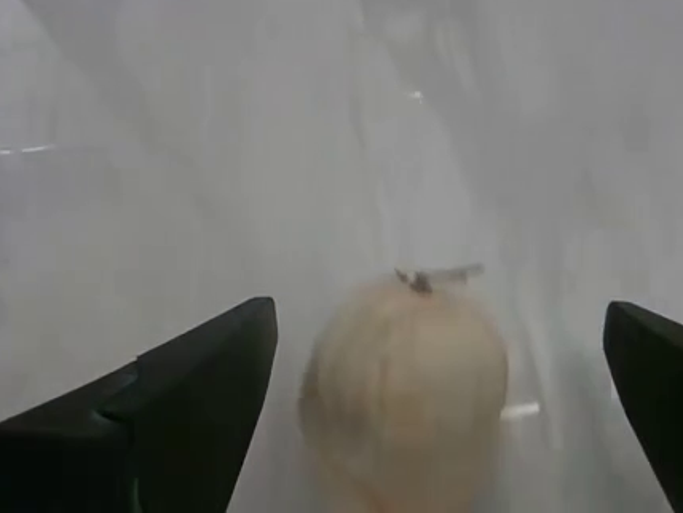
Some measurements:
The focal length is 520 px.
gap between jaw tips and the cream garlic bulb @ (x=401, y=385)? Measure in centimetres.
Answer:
about 2.5 cm
